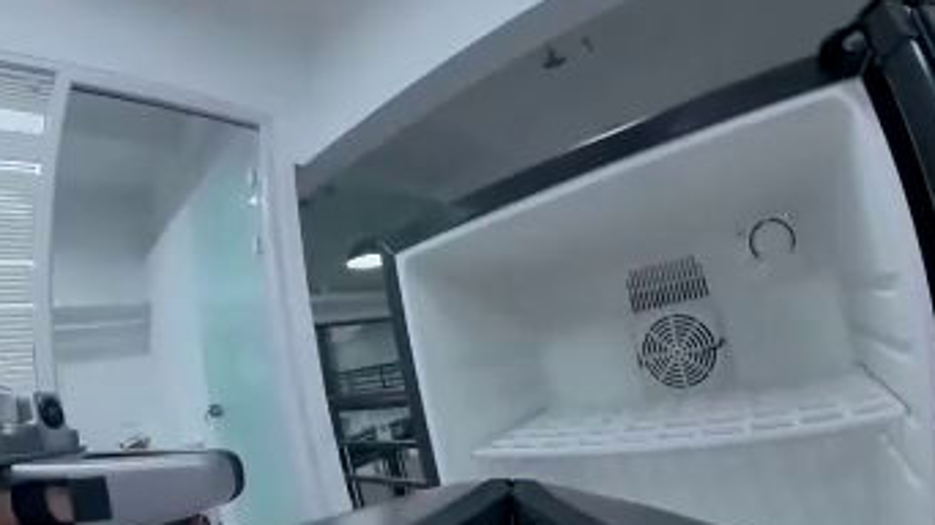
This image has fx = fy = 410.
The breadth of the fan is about 81 millimetres.
